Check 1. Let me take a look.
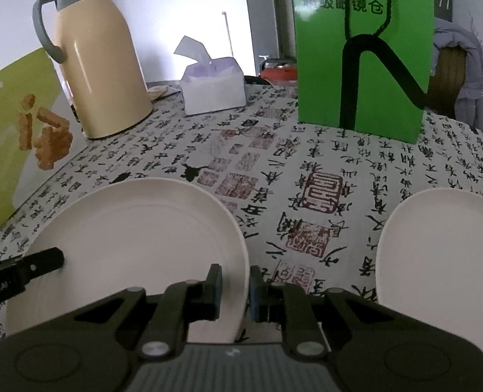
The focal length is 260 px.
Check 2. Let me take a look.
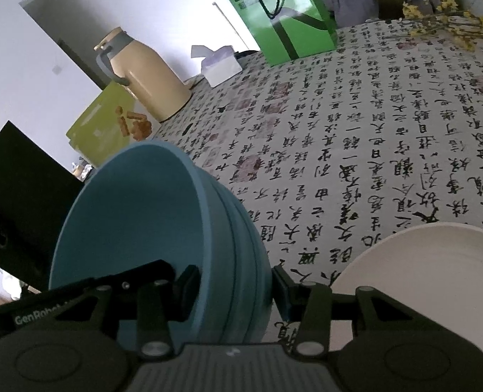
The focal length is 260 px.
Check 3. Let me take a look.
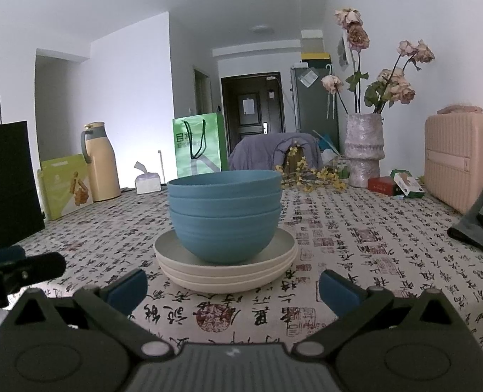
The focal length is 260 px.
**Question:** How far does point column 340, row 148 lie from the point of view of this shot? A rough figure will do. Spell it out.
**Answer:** Three hundred nineteen centimetres.

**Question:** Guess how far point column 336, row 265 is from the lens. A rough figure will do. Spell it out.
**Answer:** Thirty-five centimetres.

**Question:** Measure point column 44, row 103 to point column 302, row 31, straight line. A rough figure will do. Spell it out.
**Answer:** Four hundred fifty-nine centimetres.

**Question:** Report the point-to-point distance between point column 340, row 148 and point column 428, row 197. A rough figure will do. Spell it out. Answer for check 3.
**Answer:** Two hundred seventy-two centimetres.

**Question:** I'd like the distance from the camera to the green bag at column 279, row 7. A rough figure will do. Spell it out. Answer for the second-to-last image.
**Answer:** Forty-six centimetres.

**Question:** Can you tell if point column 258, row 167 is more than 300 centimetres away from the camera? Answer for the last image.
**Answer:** No.

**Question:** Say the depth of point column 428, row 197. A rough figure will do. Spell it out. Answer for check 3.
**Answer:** Sixty-four centimetres.

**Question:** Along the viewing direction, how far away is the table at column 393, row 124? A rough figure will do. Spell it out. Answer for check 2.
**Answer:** Thirty centimetres.

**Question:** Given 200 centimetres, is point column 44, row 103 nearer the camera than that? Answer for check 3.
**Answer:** No.

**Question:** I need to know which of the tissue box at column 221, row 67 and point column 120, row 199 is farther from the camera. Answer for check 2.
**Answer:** The tissue box at column 221, row 67.

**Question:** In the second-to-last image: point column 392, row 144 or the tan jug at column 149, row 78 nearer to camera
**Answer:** Point column 392, row 144.

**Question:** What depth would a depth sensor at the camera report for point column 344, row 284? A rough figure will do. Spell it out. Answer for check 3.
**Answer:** Ten centimetres.

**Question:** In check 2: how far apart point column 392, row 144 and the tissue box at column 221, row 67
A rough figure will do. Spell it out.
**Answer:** Fifty-three centimetres.

